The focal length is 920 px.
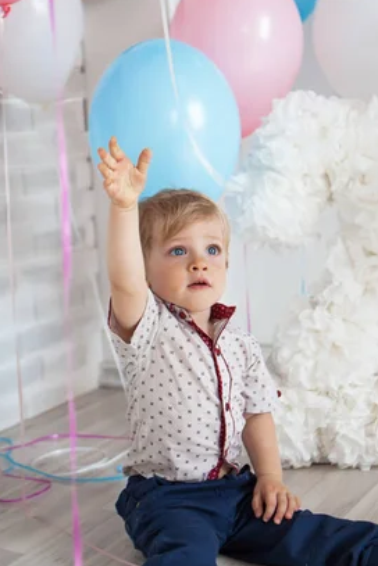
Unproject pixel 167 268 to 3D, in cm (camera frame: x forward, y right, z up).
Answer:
(143, -3, 2)

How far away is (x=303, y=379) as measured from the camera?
6.02 ft

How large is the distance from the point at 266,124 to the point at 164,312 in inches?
21.0

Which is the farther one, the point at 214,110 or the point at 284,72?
the point at 284,72

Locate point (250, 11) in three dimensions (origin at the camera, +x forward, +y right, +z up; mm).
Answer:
(1795, 122, 537)

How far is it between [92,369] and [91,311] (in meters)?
0.16

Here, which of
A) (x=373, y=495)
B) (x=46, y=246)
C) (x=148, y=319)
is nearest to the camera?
(x=148, y=319)

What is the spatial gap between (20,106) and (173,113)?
846mm

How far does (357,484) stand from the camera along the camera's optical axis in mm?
1751

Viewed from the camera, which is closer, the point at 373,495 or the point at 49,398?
the point at 373,495

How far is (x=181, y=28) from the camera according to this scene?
1873mm

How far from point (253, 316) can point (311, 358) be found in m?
0.94

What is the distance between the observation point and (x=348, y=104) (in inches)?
71.4

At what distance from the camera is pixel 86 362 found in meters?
2.55

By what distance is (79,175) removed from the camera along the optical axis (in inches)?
99.4

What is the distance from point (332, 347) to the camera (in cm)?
184

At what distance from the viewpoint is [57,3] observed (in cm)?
185

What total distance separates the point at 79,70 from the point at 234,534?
149 centimetres

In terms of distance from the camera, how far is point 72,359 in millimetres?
2499

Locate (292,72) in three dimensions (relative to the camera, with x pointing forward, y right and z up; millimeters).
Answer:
(1943, 221, 450)

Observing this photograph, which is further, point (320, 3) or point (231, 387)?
point (320, 3)

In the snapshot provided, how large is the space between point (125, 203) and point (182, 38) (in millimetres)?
745

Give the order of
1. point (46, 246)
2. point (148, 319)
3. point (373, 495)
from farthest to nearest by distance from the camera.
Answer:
point (46, 246)
point (373, 495)
point (148, 319)
